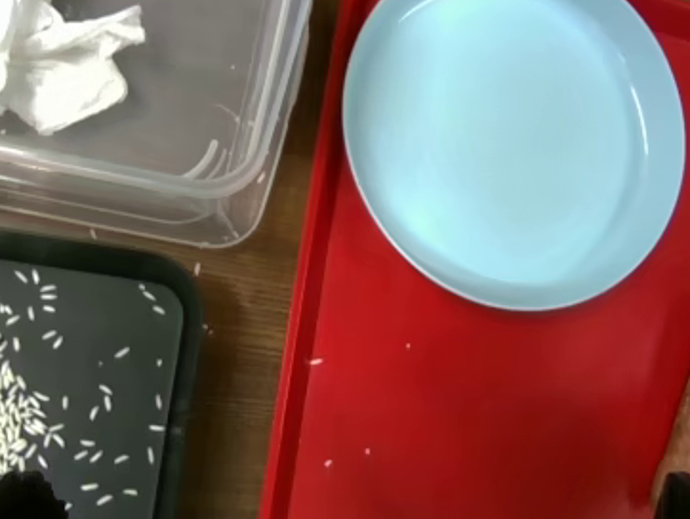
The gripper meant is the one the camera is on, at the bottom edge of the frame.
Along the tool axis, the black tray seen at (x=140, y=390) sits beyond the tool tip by 0.158 meters.
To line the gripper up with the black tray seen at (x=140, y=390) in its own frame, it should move 0.098 meters to the left and 0.092 meters down.
